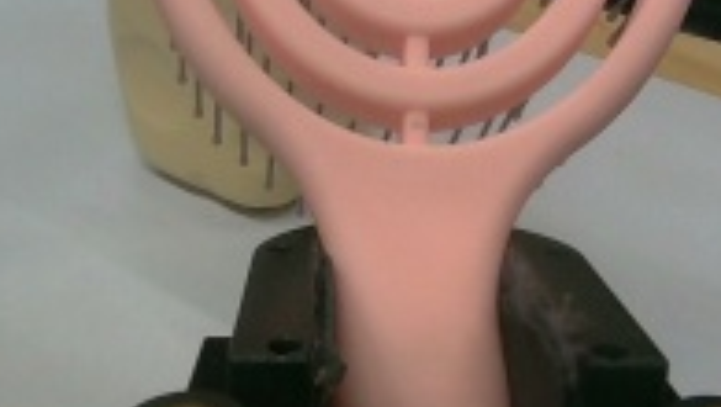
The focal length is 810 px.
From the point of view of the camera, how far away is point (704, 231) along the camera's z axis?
0.317 metres

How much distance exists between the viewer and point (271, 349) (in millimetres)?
66

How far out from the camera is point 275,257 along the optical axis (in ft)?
0.277

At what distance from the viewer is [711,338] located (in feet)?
0.894

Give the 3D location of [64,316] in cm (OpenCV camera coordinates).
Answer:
(-10.2, 3.9, 27.2)

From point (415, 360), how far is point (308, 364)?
0.017 meters

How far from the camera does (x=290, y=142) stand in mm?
86

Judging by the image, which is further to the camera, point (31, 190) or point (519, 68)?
point (31, 190)

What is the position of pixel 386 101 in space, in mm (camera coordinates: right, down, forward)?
(3, -11, 87)

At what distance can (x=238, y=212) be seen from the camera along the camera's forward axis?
12.47 inches

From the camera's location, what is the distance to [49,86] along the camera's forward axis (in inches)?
15.22

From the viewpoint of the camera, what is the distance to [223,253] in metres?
0.299

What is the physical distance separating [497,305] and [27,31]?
1.342 feet

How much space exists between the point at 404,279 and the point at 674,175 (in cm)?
29.1

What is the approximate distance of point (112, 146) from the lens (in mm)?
350

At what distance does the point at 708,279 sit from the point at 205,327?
0.596 feet

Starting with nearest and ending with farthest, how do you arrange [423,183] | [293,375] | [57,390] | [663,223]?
[293,375]
[423,183]
[57,390]
[663,223]

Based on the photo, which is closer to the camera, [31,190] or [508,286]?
[508,286]

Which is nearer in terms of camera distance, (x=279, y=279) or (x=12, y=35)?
(x=279, y=279)

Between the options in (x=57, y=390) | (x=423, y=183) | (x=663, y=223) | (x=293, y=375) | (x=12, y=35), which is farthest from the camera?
(x=12, y=35)

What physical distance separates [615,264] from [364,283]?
0.783 ft

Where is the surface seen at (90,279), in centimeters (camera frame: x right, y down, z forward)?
(-9.8, 2.8, 28.7)
